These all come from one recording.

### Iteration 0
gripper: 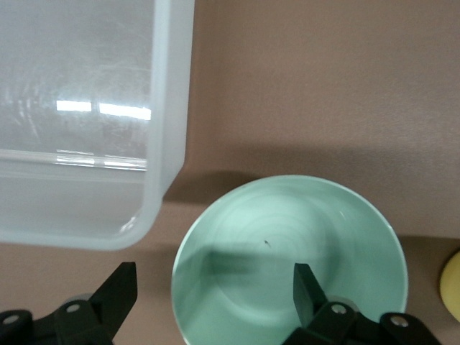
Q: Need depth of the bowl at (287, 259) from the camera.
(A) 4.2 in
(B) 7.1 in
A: (B)

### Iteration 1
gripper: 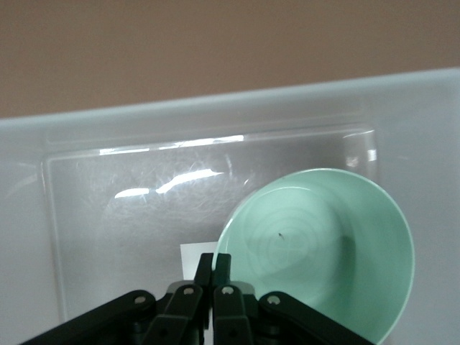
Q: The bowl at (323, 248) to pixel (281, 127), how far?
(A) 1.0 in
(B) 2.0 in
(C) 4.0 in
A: (C)
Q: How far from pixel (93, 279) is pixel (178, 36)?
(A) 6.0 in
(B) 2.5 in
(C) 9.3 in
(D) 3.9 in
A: (C)
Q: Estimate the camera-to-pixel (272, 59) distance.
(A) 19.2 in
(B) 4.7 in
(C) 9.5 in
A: (C)
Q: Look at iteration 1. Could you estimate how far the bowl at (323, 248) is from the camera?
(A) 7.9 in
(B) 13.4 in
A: (A)

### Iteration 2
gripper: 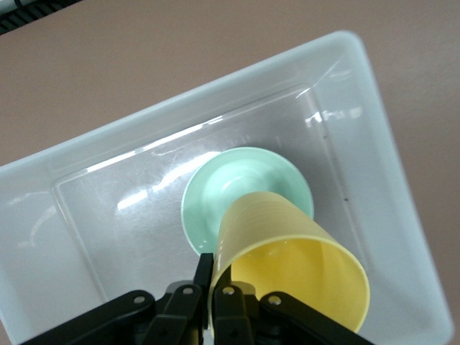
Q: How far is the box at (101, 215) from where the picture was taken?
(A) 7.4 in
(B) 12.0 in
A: (B)
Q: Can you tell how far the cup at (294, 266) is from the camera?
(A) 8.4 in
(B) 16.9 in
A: (A)
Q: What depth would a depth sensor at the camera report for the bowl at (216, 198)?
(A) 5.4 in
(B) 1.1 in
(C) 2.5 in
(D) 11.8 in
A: (D)
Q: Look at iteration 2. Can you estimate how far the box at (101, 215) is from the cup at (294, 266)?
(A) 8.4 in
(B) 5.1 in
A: (A)
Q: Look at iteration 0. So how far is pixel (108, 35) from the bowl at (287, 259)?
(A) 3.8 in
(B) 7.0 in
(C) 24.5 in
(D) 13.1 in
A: (B)

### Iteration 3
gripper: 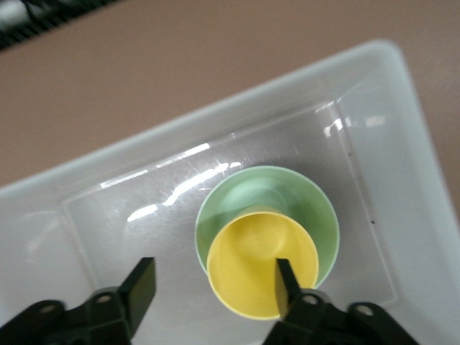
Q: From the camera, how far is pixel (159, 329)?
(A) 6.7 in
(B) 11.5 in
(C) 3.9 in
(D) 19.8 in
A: (B)
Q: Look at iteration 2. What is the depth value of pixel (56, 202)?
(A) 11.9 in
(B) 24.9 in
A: (A)
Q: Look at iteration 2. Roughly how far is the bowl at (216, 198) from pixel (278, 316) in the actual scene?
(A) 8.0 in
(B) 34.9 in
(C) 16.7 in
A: (A)
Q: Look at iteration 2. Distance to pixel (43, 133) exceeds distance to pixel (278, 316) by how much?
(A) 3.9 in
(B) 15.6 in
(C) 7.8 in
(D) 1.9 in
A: (C)
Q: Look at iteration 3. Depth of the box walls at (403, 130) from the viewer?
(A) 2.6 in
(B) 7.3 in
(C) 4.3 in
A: (B)
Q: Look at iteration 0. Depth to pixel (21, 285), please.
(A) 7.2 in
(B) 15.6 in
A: (A)
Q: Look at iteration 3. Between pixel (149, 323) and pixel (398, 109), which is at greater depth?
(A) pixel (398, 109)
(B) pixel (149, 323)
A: (B)
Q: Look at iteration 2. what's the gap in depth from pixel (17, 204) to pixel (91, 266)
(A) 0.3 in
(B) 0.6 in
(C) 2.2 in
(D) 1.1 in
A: (C)
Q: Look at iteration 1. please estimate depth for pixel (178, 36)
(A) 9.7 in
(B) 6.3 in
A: (A)
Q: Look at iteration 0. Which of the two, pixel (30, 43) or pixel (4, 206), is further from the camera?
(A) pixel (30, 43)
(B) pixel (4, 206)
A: (A)
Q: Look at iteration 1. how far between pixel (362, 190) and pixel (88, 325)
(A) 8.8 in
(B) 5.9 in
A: (B)
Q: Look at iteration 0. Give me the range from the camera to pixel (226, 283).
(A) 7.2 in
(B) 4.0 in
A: (A)
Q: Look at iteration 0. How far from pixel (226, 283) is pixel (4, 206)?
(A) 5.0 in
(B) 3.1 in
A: (A)
